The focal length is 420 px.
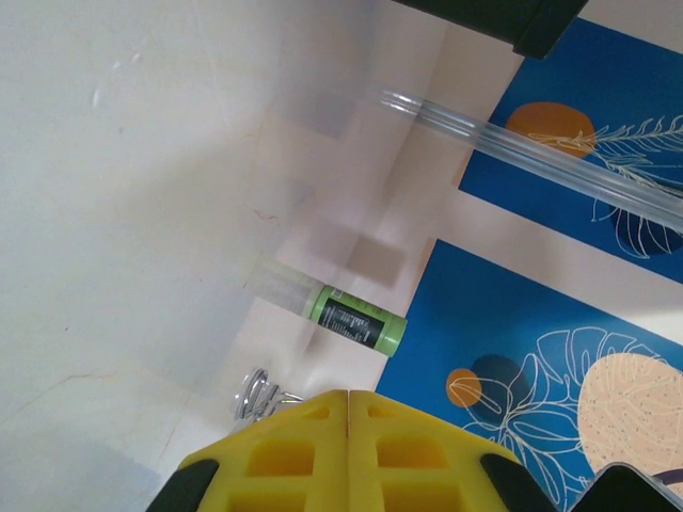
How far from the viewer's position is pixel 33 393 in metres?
0.086

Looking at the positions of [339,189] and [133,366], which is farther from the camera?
[339,189]

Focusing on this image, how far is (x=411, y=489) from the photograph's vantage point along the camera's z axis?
58 millimetres

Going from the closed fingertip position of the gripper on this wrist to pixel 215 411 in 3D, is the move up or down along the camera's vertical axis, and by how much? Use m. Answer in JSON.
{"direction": "down", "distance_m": 0.058}

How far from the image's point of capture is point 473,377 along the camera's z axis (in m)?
0.700

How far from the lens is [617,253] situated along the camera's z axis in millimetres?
782

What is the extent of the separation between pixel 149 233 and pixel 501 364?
71.1 cm

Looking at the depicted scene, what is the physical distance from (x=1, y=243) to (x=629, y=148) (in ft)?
2.900

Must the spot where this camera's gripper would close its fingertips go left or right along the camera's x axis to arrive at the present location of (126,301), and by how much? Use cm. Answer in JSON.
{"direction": "left", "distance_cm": 5.6}

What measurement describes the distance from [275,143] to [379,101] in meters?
0.199

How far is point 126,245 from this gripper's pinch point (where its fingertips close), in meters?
0.063

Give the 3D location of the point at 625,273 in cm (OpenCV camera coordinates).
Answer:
(52.6, 3.7, 77.1)

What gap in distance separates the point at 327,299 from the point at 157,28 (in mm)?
429

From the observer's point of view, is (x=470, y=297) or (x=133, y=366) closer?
(x=133, y=366)

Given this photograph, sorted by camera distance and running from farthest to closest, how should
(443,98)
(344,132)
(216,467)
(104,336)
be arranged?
(443,98) → (344,132) → (104,336) → (216,467)

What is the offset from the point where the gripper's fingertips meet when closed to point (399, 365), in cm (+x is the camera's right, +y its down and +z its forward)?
(9.4, 15.2, 60.6)

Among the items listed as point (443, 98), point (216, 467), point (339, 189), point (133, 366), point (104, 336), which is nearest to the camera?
point (216, 467)

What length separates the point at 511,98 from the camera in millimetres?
737

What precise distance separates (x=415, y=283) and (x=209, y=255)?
62.9 centimetres

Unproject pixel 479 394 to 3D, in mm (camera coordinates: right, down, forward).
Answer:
(227, 233, 692)

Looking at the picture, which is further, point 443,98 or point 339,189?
point 443,98

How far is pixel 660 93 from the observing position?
61.7 cm

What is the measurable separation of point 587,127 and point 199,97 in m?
0.797

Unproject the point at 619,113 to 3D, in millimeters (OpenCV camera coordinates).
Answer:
(450, -228, 675)

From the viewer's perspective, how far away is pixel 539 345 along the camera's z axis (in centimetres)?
72.3

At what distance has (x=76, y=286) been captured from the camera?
0.085 meters

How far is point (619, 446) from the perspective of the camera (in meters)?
0.680
